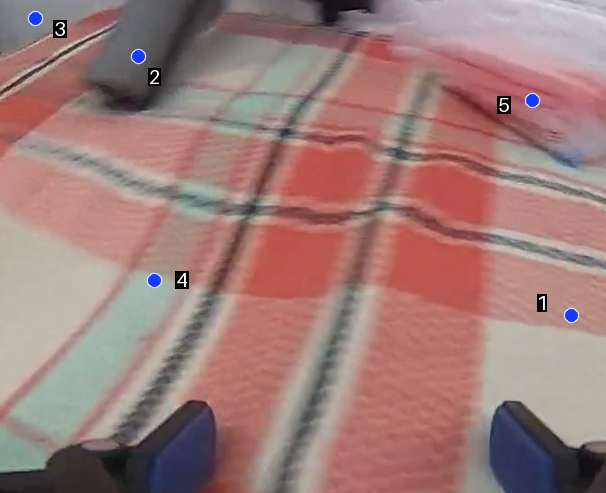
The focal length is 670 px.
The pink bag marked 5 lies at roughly 27.4 cm from the camera.
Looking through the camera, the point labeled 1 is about 19.1 cm away.
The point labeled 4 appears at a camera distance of 20.7 cm.
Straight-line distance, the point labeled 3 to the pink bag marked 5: 41.6 cm.
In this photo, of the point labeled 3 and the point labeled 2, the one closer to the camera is the point labeled 2.
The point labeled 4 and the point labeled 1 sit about 12.9 cm from each other.
